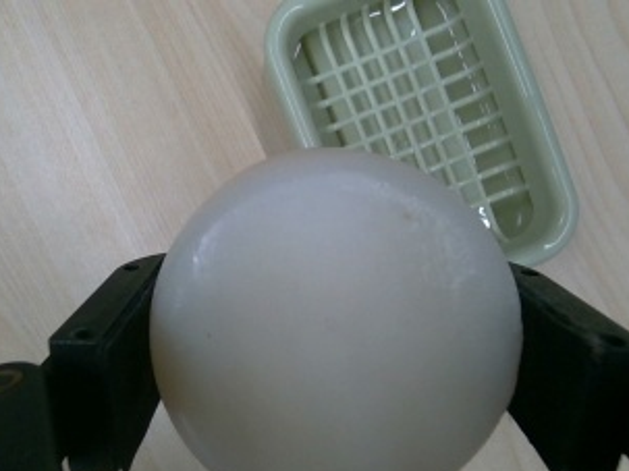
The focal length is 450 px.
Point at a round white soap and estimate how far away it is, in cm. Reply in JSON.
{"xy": [337, 326], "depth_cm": 7.2}
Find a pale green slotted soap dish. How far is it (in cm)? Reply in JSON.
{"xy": [401, 77], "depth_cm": 16.5}
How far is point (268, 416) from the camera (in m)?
0.07
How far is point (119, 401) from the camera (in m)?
0.07
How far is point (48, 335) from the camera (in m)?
0.20
